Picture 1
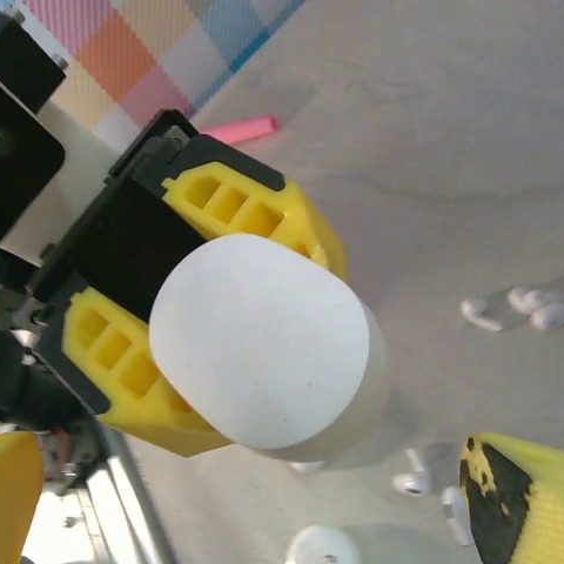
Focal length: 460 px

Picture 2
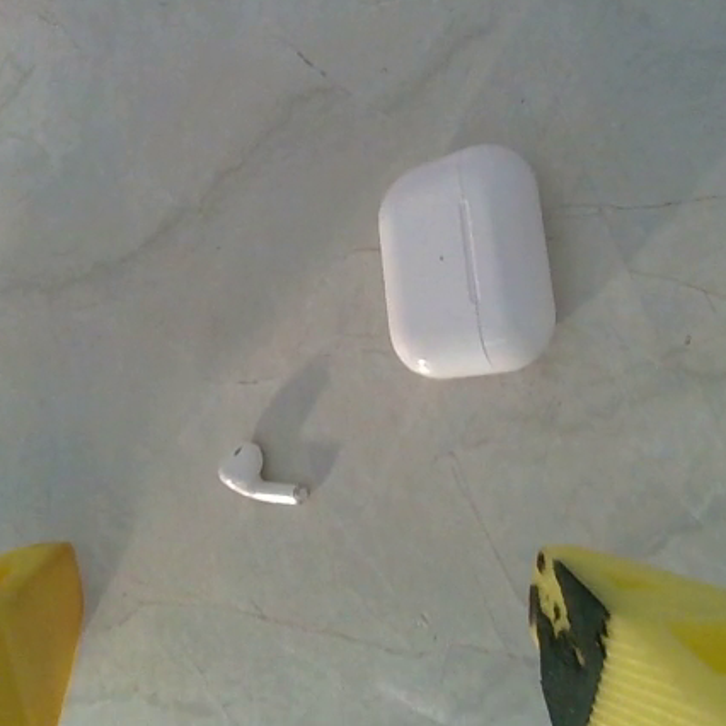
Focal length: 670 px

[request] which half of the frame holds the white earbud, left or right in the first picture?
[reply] right
